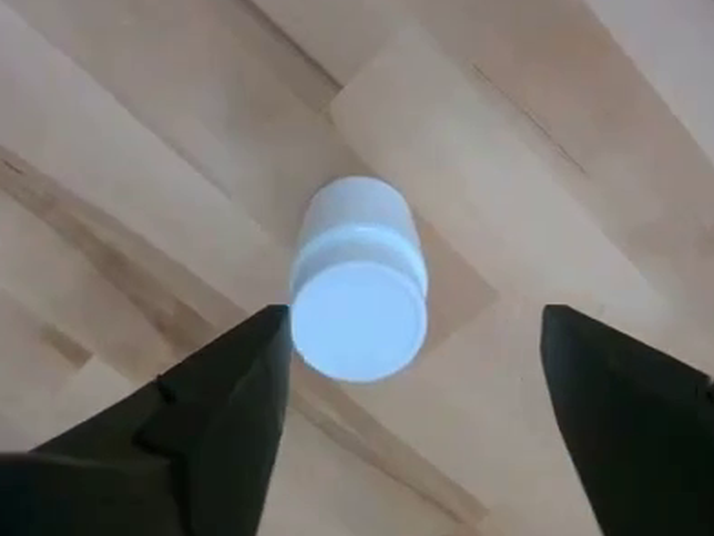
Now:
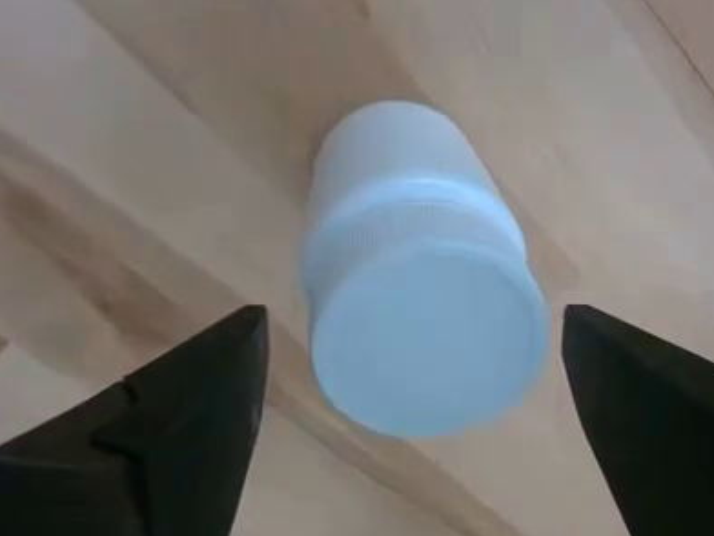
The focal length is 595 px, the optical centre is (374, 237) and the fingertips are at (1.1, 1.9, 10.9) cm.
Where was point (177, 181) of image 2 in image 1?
[211, 237]
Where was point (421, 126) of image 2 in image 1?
[370, 192]
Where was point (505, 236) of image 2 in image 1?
[404, 260]
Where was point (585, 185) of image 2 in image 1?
[493, 228]
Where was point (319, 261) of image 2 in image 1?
[297, 279]
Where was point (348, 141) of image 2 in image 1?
[322, 203]
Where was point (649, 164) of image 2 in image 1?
[538, 214]
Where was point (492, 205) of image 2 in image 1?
[405, 243]
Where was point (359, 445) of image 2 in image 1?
[348, 429]
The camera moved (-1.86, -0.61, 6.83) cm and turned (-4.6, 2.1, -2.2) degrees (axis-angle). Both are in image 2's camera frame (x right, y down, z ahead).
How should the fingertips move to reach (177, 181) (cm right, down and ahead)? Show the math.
Same point in image 1: (211, 237)
Lens distortion: small
Corrected for the turn = (211, 237) rotated by (4.6, -2.1, 2.2) degrees = (188, 182)
Shift in x = 188 − 177 = 11 px
Pixels from centre = 188 − 374 = -186 px
Depth = (focal length × move right − pixels from centre × move ahead) / shift = (595 × (-1.86) − (-186) × 6.83) / 11 = (-1106.7 − (-1270.38)) / 11 = 163.68 / 11 = 14.9 cm
Right of the camera = (x − centre x) × depth / focal length = (177 − 374) × 14.9 / 595 = -4.9 cm
Down from the camera = (y − centre y) × depth / focal length = (181 − 237) × 14.9 / 595 = -1.4 cm
From the fingertips = (right, down, depth) − fingertips = (-4.9, -1.4, 14.9) − (1.1, 1.9, 10.9) = (-6.0, -3.3, 4.0) cm
If I closed now, would that point be between the fingertips? no
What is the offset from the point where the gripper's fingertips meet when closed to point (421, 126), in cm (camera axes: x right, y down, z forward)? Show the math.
Same point in image 1: (370, 192)
Lens distortion: small
Corrected for the turn = (370, 192) rotated by (4.6, -2.1, 2.2) degrees = (351, 143)
Shift in x = 351 − 421 = -70 px
Pixels from centre = 351 − 374 = -23 px
Depth = (focal length × move right − pixels from centre × move ahead) / shift = (595 × (-1.86) − (-23) × 6.83) / (-70) = (-1106.7 − (-157.09)) / (-70) = -949.61 / (-70) = 13.6 cm
Right of the camera = (x − centre x) × depth / focal length = (421 − 374) × 13.6 / 595 = 1.1 cm
Down from the camera = (y − centre y) × depth / focal length = (126 − 237) × 13.6 / 595 = -2.5 cm
From the fingertips = (right, down, depth) − fingertips = (1.1, -2.5, 13.6) − (1.1, 1.9, 10.9) = (0.0, -4.4, 2.7) cm
If I closed now, would that point be between the fingertips? no
